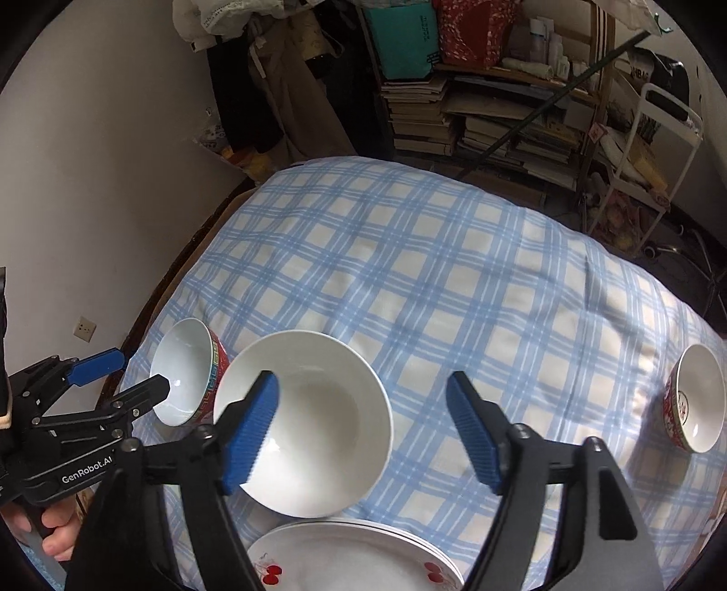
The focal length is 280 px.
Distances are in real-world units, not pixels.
Input: distance from the spot at pixel (316, 470) to the spot at pixel (266, 338)?
Output: 10.8 cm
Input: What depth does the camera see the spot at pixel (216, 285) at?
Output: 34.2 cm
Input: What's the depth to the spot at pixel (495, 322)?
Output: 22.8 cm
